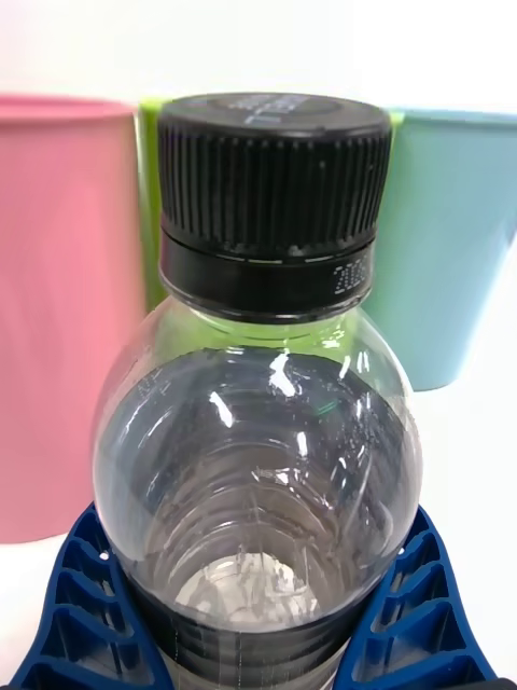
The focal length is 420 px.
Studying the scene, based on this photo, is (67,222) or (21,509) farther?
(21,509)

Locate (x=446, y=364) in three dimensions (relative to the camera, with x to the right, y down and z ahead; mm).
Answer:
(172, 16, 383)

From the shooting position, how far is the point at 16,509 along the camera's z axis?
9.13 inches

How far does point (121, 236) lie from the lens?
20.7 cm

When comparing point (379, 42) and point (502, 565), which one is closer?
point (502, 565)

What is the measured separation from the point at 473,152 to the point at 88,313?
0.261 meters

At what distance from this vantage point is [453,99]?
44.8 centimetres

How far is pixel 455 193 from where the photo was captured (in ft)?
0.965

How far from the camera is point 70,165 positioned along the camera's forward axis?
0.165 m

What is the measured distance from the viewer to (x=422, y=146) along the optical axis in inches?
11.13

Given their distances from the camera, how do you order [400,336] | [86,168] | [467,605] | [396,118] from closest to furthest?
[86,168], [467,605], [396,118], [400,336]

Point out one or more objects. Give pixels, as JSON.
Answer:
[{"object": "bottle", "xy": [260, 464]}]

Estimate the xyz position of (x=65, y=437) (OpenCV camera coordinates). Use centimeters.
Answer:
(-10.1, 4.7, 22.2)

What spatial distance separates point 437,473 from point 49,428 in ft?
0.860

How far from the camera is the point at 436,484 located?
0.984ft

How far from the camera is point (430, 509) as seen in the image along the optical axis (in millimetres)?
280

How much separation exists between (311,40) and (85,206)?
0.938ft

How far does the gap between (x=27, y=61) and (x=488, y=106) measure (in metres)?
0.466
